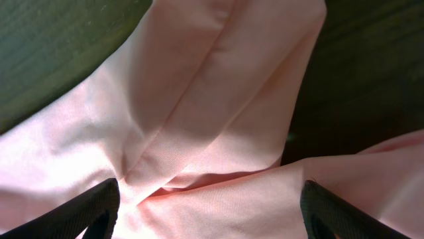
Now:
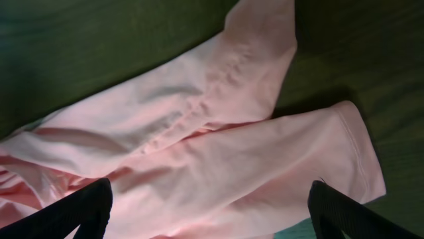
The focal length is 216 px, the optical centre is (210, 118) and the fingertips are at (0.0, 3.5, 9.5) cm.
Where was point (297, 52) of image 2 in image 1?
[326, 23]
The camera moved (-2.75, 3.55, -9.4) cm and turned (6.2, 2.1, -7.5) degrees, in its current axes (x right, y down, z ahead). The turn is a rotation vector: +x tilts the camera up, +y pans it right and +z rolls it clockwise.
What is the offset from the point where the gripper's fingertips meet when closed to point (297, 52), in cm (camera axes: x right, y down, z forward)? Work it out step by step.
Same point in image 1: (326, 23)
Lens distortion: small
Corrected for the turn = (326, 23) rotated by (-6.2, -2.1, 7.5) degrees = (321, 65)
Parallax in x = 321 - 297 = 24 px
Pixels from centre = 321 - 210 = 111 px
Depth = (focal length * move right - pixels from centre * move ahead) / parallax = (216 * (-2.75) - 111 * (-9.4)) / 24 = (-594 - (-1043.4)) / 24 = 449.4 / 24 = 18.7 cm
Right of the camera = (x - centre x) * depth / focal length = (297 - 210) * 18.7 / 216 = 7.5 cm
Down from the camera = (y - centre y) * depth / focal length = (52 - 118) * 18.7 / 216 = -5.7 cm
From the fingertips = (right, down, depth) - fingertips = (7.5, -5.7, 18.7) - (0.0, 3.5, 9.5) = (7.5, -9.2, 9.2) cm
Between the fingers? no
